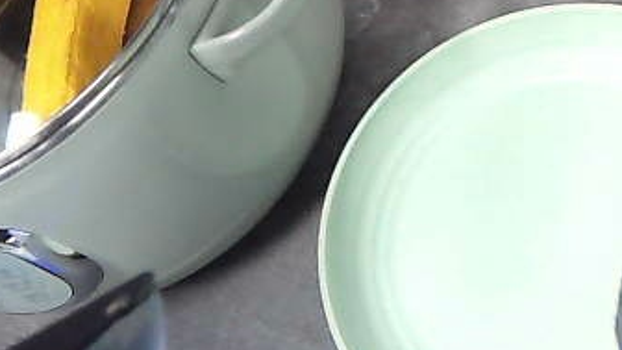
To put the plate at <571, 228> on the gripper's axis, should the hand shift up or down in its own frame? down
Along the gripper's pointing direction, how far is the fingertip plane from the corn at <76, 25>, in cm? 26.6
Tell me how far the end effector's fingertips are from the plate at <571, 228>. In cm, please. 23.2
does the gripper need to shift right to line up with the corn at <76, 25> no
